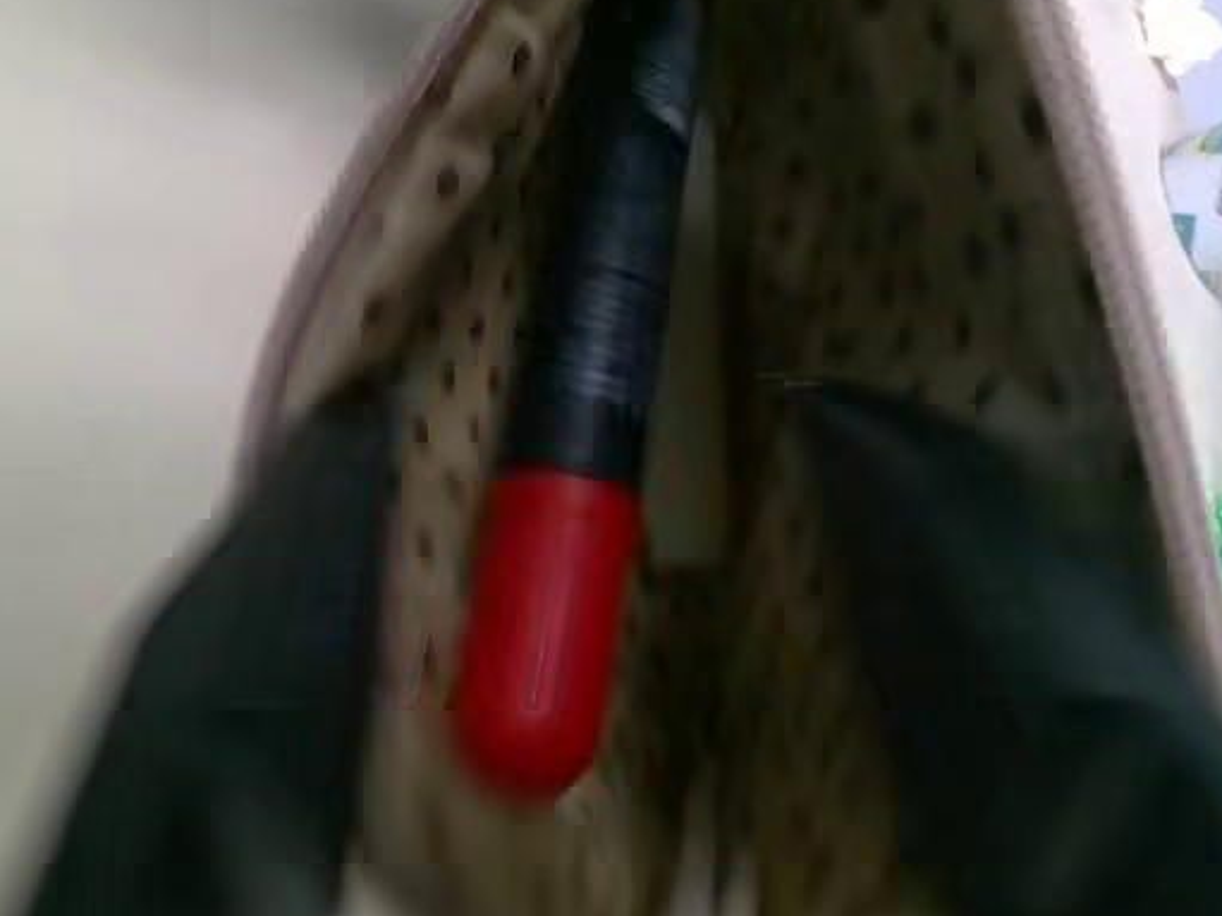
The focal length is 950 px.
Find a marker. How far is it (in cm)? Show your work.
Position in the image: (584, 438)
Opposite edges: (522, 369), (654, 394)
Apparent size = √((654 - 522)² + (394 - 369)²) = 134 px
Actual size ≈ 2.2 cm
Depth = focal length · actual size / apparent size = 950 · 2.2 / 134 = 15.6 cm
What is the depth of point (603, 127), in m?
0.16
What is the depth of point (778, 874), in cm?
11.1
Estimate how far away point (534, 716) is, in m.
0.12
